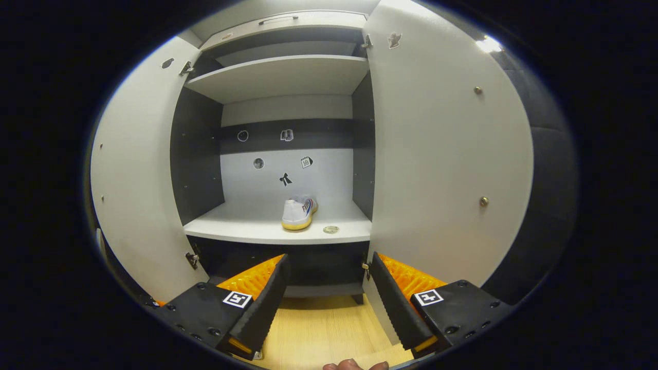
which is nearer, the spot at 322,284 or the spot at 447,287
The nearer one is the spot at 447,287.
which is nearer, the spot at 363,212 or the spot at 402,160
The nearer one is the spot at 402,160.
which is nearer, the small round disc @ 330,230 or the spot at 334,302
The nearer one is the small round disc @ 330,230.
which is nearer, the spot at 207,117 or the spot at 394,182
The nearer one is the spot at 394,182.
